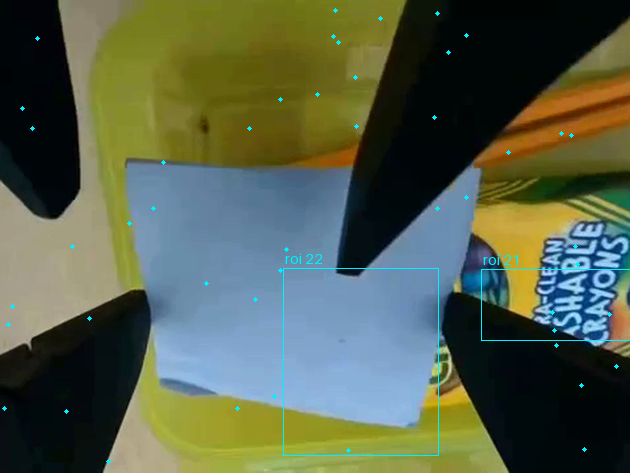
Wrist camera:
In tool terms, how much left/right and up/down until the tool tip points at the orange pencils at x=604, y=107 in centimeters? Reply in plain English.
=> Shift it 10.4cm right and 4.9cm up.
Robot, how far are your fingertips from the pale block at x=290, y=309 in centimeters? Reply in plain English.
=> Close to 0.5cm.
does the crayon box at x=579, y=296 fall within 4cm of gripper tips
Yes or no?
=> No.
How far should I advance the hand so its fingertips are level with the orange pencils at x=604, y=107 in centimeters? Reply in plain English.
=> Close to 5.3cm.
